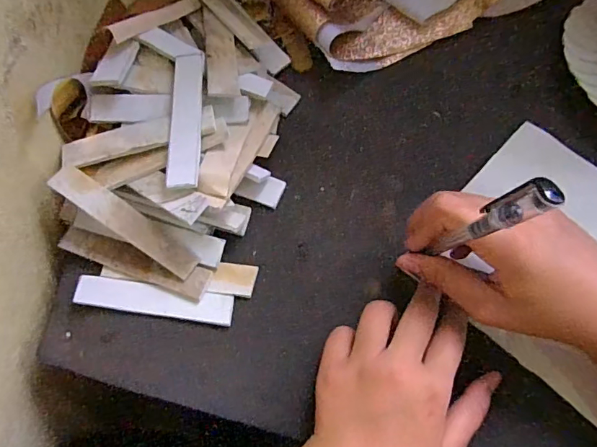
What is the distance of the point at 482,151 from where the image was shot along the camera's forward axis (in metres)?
0.348

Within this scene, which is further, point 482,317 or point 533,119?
point 533,119

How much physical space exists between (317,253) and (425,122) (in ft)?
0.440

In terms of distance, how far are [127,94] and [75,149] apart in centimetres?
5.2

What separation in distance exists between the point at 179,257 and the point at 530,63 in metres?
0.297

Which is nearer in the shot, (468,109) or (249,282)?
(249,282)

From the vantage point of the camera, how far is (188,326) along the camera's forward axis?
12.23 inches

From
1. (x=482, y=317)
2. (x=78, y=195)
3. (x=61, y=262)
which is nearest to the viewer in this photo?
(x=482, y=317)

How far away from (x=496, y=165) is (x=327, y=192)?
0.125 meters

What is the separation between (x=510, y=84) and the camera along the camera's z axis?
0.360 metres

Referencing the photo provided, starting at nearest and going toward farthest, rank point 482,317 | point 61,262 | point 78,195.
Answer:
point 482,317, point 78,195, point 61,262

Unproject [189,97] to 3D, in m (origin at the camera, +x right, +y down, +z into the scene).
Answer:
(-0.073, -0.085, 0.315)

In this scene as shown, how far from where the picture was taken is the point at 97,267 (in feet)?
1.070

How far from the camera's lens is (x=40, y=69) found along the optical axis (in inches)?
11.21

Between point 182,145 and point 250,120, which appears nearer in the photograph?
point 182,145

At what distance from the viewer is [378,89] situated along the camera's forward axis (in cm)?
37.1

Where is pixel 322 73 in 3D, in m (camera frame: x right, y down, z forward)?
(0.019, -0.120, 0.374)

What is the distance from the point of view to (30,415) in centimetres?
35.6

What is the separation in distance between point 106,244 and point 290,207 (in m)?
0.131

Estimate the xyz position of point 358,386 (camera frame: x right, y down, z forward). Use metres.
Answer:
(0.034, 0.091, 0.263)

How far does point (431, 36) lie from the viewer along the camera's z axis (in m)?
0.374

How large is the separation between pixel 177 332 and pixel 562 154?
29.7cm

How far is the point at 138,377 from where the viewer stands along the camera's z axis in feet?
0.983
